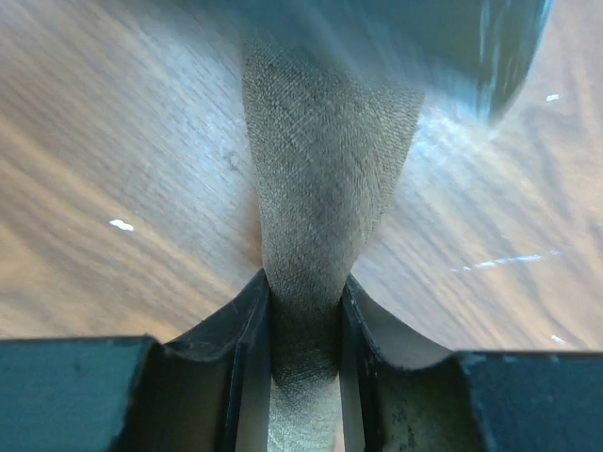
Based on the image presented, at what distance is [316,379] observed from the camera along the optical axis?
0.125 meters

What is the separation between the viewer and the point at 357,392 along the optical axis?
0.252ft

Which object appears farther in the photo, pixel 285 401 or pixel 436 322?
pixel 436 322

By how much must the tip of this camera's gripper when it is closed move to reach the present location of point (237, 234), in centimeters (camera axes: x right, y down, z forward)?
(-2.8, -1.7, 0.3)

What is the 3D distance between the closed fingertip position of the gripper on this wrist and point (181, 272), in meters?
0.056

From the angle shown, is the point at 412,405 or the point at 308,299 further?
the point at 308,299

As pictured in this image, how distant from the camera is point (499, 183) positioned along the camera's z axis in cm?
14.2

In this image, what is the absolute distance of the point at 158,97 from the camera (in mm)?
127

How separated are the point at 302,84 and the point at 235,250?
0.080m

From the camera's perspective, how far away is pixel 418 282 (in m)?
0.164

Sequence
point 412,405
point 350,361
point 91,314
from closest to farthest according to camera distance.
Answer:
point 412,405 → point 350,361 → point 91,314

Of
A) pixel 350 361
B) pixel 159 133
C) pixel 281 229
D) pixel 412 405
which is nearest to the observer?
pixel 412 405

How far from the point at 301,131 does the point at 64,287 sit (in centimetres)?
13.6

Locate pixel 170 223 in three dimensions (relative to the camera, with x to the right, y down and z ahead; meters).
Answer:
(-0.056, -0.003, 0.150)

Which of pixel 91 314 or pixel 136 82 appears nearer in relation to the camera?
pixel 136 82

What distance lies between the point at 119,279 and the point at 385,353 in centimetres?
13.7

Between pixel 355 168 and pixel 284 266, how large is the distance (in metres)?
0.037

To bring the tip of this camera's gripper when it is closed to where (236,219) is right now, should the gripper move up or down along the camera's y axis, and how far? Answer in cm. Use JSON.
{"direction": "up", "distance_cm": 2.3}

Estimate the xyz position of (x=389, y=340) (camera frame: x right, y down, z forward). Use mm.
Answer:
(17, 23, 78)

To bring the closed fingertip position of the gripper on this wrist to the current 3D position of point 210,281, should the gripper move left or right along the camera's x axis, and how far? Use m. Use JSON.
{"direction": "left", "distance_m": 0.042}

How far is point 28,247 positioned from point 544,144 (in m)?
0.210

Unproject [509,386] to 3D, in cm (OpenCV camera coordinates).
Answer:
(1.7, 1.3, 3.1)

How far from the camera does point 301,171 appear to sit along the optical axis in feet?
0.343

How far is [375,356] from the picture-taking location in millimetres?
67

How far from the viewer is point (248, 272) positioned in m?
0.161

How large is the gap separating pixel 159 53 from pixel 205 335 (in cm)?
9.4

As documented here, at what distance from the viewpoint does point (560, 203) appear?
0.480ft
